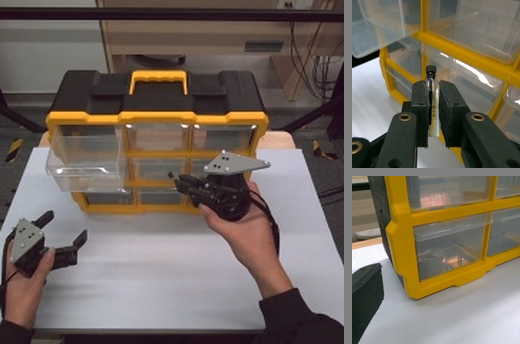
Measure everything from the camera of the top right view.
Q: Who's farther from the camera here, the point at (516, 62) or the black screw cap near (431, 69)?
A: the point at (516, 62)
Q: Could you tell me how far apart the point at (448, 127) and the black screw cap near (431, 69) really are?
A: 1.5 inches
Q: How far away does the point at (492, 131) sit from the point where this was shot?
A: 2.5 inches
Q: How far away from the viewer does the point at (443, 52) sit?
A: 7.6 inches
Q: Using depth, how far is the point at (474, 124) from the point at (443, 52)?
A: 5.4 inches
